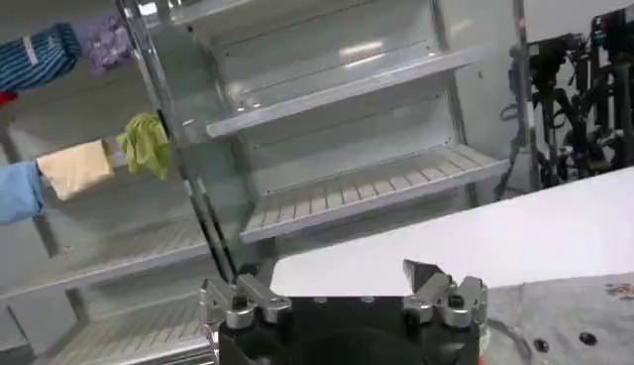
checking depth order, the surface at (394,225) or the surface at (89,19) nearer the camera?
The surface at (89,19).
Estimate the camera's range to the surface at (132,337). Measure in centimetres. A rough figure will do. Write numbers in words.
One hundred twenty-nine centimetres.
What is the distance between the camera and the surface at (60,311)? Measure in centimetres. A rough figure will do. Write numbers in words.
One hundred forty-eight centimetres.
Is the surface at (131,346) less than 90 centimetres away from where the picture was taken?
No.
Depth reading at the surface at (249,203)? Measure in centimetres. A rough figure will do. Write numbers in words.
One hundred thirty-three centimetres.
